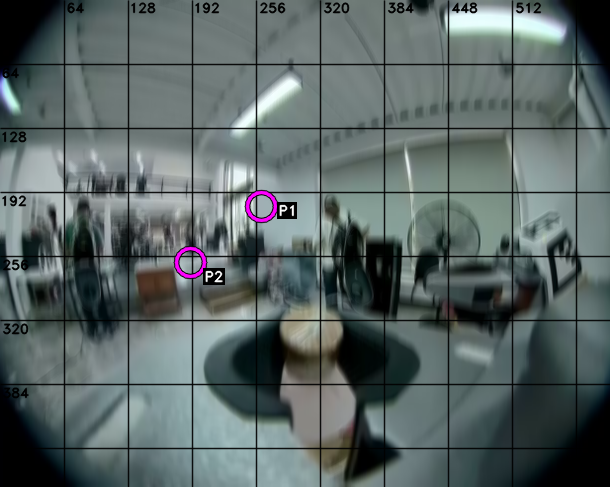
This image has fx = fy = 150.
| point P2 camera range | 3.92 m |
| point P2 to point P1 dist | 2.80 m |
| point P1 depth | 4.04 m |
